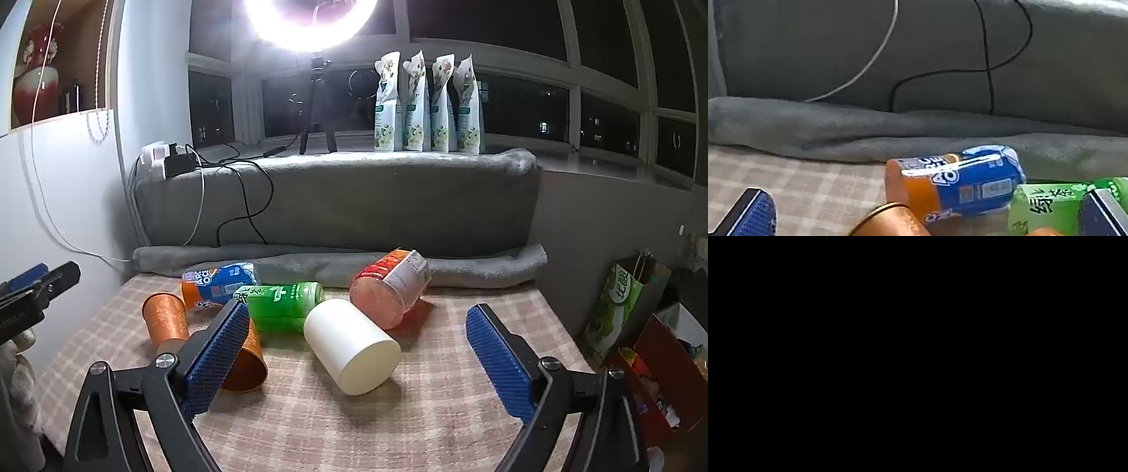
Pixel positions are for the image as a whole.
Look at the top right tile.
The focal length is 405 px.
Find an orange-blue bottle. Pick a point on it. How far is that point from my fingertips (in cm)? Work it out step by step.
Where the fingertips would meet: at (926, 186), depth ≈ 13.1 cm
Orange-blue bottle: at (957, 181), depth ≈ 34.2 cm
Forward = object depth - fingertip depth = 34.2 - 13.1 = 21.1 cm
Right of the fingertips ≈ 2.6 cm
Down from the fingertips ≈ 5.2 cm
Distance = √(forward² + right² + down²) = √(21.1² + 2.6² + 5.2²) = 21.9 cm
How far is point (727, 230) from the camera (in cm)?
8.3
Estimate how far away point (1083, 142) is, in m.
0.437
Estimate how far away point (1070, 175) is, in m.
0.428
